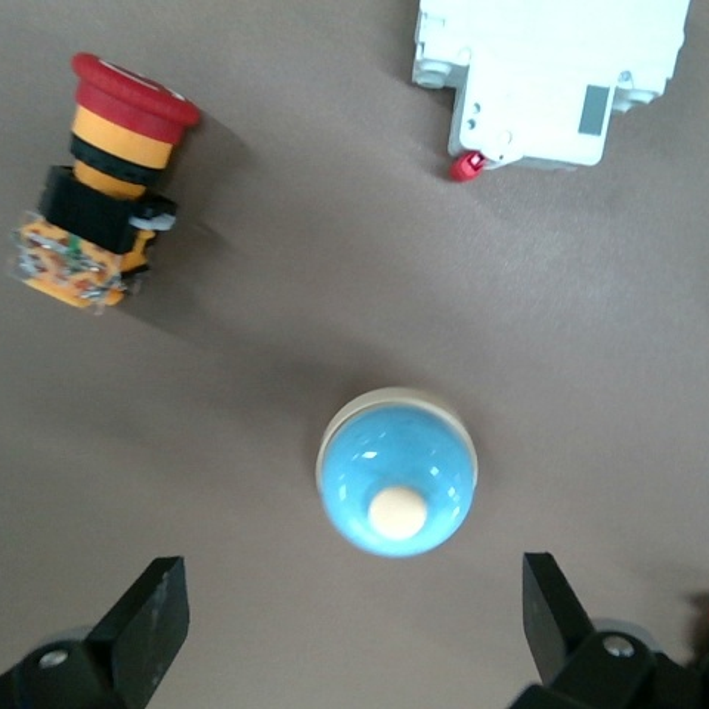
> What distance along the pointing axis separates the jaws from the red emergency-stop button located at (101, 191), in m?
0.033 meters
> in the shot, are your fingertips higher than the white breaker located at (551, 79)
no
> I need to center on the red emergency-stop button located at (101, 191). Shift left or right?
left
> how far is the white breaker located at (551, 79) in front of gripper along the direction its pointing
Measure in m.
0.021 meters
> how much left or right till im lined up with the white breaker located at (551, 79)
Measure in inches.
right by 2.3 inches
